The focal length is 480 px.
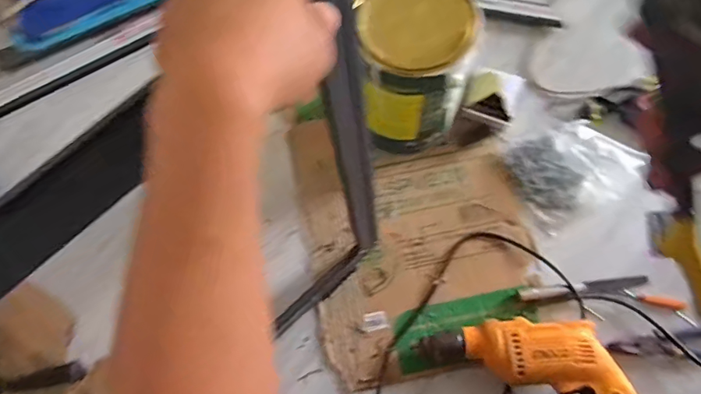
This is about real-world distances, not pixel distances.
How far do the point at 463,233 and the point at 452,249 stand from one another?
3.1cm

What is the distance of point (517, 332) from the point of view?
0.618 metres

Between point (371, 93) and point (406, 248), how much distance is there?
237mm

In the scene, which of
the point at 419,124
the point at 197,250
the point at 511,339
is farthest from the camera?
the point at 419,124

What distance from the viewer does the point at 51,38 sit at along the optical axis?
0.925 meters

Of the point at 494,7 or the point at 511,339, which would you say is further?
the point at 494,7

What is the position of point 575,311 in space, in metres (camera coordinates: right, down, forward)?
(0.324, 0.166, 0.679)

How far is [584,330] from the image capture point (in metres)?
0.621

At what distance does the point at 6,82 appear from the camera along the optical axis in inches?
34.84

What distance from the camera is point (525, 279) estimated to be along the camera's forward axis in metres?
0.713

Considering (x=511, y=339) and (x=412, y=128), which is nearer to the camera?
(x=511, y=339)

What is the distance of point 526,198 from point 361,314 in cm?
31.3

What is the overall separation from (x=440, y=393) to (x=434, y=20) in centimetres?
49.6

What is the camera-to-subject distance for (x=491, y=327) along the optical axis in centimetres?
62.7

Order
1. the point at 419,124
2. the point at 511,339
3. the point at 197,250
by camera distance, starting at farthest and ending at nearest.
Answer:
the point at 419,124
the point at 511,339
the point at 197,250

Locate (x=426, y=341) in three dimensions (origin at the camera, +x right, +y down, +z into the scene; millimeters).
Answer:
(106, 201, 646)

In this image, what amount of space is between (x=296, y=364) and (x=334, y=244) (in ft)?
0.605

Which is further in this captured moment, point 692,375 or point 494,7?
point 494,7

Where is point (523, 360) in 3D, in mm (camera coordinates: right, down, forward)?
(221, 211, 596)

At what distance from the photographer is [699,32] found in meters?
0.234

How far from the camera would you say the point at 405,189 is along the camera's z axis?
0.762 m

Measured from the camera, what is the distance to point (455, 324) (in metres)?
0.692

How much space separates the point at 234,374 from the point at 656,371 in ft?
2.181
